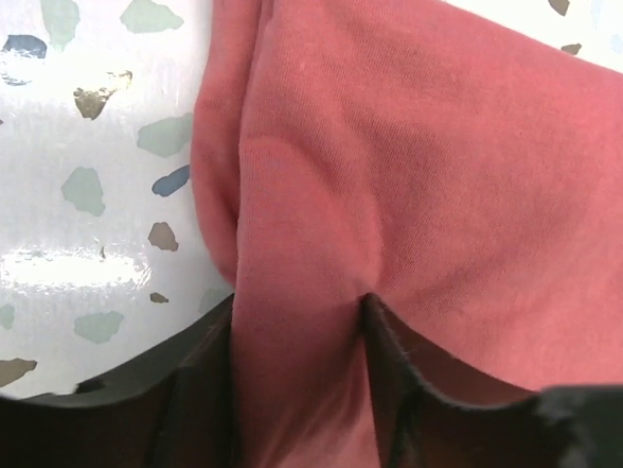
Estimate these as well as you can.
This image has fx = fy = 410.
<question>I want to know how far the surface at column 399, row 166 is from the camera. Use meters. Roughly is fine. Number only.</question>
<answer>0.13</answer>
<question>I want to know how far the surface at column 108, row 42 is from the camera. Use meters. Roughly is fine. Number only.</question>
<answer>0.13</answer>
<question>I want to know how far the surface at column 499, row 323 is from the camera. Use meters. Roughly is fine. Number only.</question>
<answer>0.16</answer>
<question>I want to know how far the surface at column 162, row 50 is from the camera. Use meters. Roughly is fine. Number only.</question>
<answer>0.13</answer>
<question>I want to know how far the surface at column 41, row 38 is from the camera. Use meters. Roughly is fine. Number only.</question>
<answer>0.12</answer>
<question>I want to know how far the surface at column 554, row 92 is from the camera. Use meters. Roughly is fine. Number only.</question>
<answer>0.14</answer>
